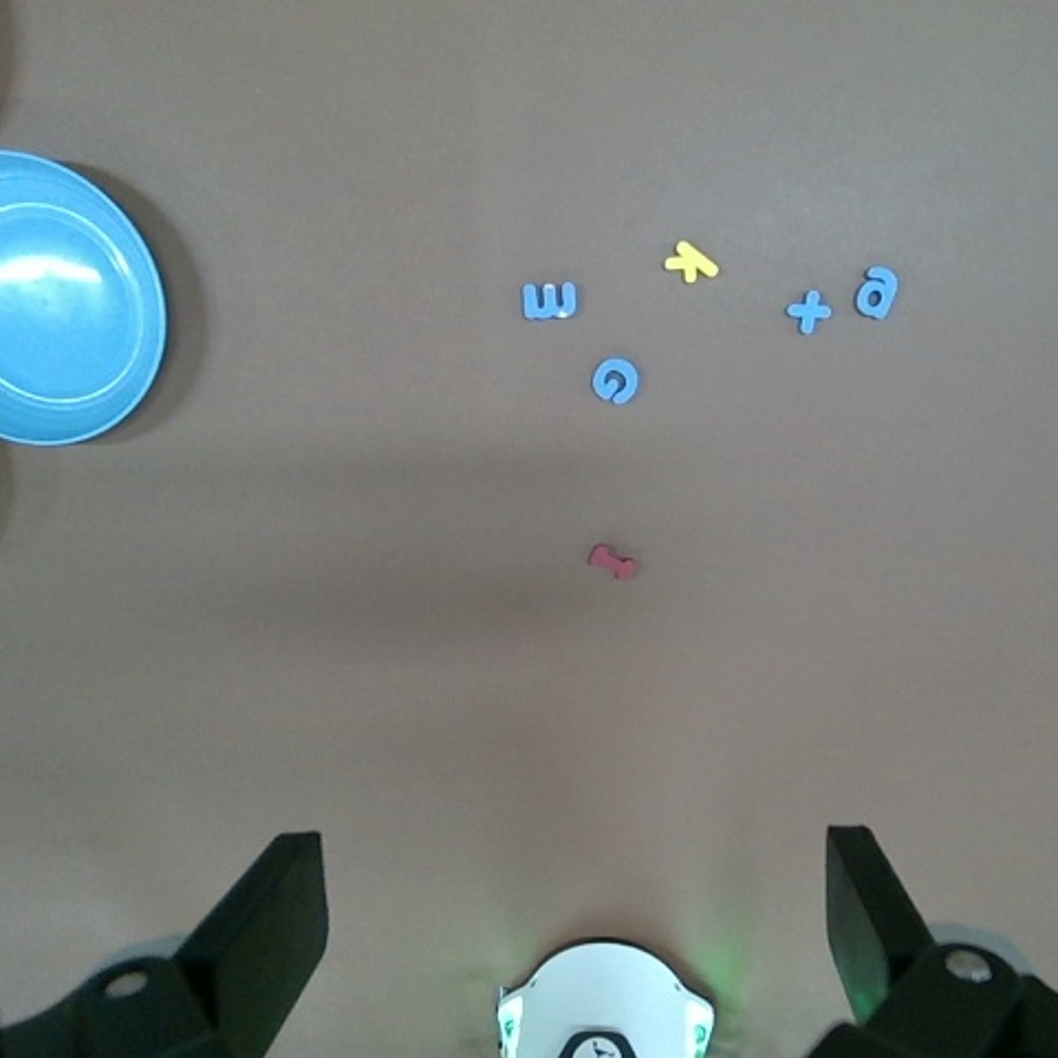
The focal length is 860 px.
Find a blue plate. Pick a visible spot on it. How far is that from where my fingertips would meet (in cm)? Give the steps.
Where the fingertips would meet: pixel (574, 843), depth ≈ 16.4 cm
Blue plate: pixel (40, 285), depth ≈ 60.4 cm
Ahead = object depth - fingertip depth = 60.4 - 16.4 = 44.0 cm
Right of the fingertips ≈ -41.1 cm
Down from the fingertips ≈ -23.7 cm
Straight-line distance = √(ahead² + right² + down²) = √(44.0² + (-41.1)² + (-23.7)²) = 64.7 cm
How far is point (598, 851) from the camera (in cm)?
71.7
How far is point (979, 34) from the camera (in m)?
0.557
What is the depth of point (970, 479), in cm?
63.2
